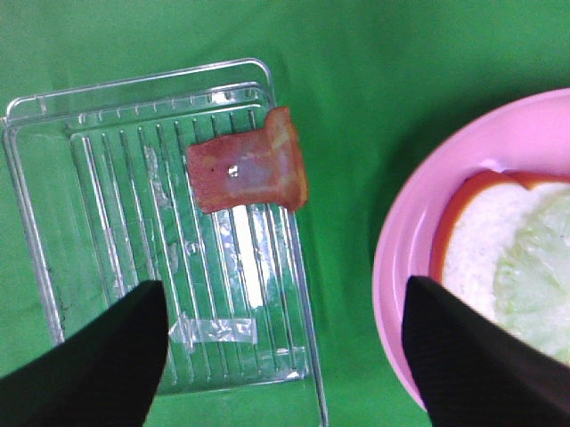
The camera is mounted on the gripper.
Q1. How far would my fingertips travel in a straight line to get to the plate at (523, 135)? A rough figure will do. Answer in a sentence.
A1. The plate at (523, 135) lies roughly 7 in from the fingertips.

Q2. How far would my fingertips travel in a straight line to get to the green cloth at (378, 79)? A rough figure will do. Answer in a sentence.
A2. The green cloth at (378, 79) lies roughly 7 in from the fingertips.

